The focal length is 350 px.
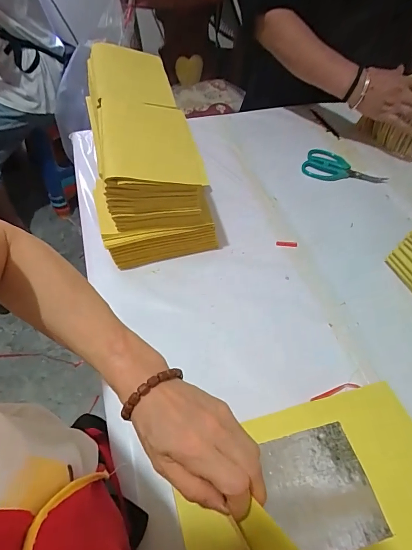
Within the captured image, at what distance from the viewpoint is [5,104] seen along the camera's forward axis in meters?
1.275

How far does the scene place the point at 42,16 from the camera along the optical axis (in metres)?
1.201

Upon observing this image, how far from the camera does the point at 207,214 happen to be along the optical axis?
48.3 cm

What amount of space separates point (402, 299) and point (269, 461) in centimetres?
34.7

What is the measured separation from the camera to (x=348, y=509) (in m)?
0.279

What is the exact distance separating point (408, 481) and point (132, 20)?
1.315m

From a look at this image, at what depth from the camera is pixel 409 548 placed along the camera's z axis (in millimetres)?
274

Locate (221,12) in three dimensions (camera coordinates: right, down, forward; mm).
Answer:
(56, -962, 1274)

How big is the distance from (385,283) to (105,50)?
0.597m

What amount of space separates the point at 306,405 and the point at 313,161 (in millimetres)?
502

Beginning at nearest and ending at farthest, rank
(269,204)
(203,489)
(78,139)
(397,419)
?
(203,489) < (397,419) < (269,204) < (78,139)

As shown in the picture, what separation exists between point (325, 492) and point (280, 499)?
0.039 meters

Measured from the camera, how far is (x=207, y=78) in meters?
1.374

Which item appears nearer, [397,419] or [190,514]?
[190,514]

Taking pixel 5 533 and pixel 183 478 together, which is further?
pixel 183 478

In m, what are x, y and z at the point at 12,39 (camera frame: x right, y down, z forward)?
(-0.657, -0.798, 1.178)

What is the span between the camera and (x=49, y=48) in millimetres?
1271

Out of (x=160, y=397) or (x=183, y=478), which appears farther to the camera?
(x=160, y=397)

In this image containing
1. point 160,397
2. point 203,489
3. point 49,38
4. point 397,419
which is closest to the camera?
point 203,489

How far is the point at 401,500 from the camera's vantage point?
0.954 feet

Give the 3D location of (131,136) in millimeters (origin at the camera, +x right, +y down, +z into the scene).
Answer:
(-116, -216, 541)

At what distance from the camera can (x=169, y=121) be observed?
511 mm

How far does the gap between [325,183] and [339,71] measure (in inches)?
8.36
